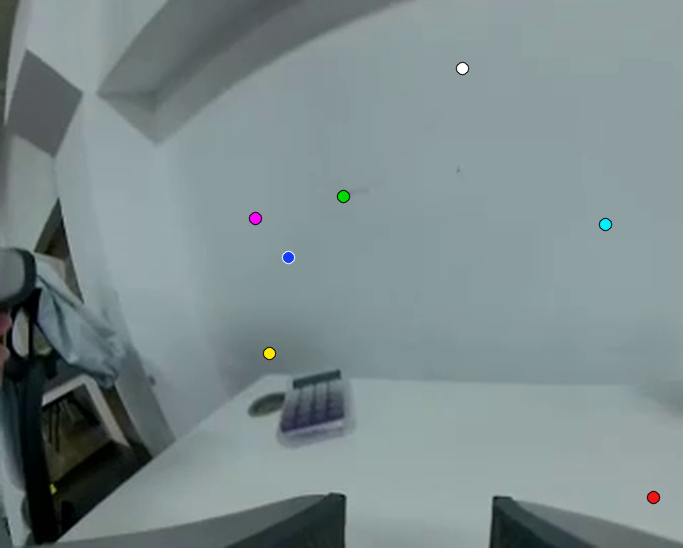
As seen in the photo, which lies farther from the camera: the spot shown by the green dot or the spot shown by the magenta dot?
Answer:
spot shown by the magenta dot
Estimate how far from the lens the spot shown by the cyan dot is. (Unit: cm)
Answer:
32.8
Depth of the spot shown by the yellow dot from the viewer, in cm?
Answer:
74.9
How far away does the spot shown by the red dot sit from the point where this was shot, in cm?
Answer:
11.8
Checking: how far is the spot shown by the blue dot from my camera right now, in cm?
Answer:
64.7
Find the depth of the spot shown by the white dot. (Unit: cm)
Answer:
40.2
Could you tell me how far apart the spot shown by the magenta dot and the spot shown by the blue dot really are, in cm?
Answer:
11.5
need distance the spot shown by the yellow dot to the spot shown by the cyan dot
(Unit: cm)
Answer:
72.8
